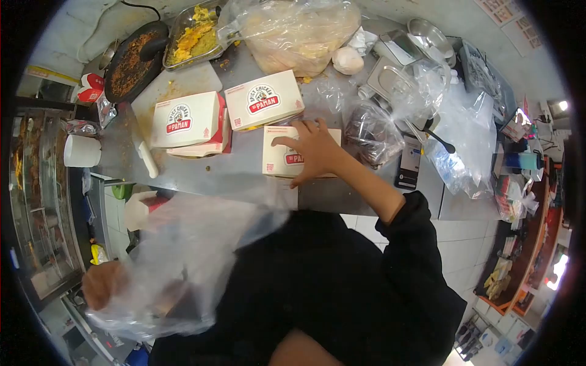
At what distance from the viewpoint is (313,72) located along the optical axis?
1.392 ft

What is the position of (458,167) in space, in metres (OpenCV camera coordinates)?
(0.538, -0.049, 0.421)

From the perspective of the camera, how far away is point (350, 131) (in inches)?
15.69

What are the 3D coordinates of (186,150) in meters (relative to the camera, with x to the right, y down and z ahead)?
(-0.258, -0.079, 0.408)

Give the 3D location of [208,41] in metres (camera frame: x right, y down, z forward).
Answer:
(-0.265, -0.452, 0.431)

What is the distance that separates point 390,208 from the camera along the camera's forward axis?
0.302m

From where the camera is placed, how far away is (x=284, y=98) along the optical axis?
39.3 centimetres

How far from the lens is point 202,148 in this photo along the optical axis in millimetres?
402

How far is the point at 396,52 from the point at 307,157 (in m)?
0.426

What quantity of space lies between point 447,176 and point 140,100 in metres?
1.065

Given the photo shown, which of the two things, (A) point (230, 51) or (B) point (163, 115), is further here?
(A) point (230, 51)

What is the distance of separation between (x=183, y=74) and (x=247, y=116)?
0.308m

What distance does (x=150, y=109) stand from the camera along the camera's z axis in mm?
453

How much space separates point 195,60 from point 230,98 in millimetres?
199

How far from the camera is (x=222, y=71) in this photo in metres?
0.449

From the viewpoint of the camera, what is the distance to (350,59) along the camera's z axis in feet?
1.254

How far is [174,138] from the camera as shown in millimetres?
342

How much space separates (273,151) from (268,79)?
0.174m

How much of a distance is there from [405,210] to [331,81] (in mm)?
375

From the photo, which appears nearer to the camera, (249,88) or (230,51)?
(249,88)

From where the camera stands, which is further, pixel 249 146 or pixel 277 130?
pixel 249 146
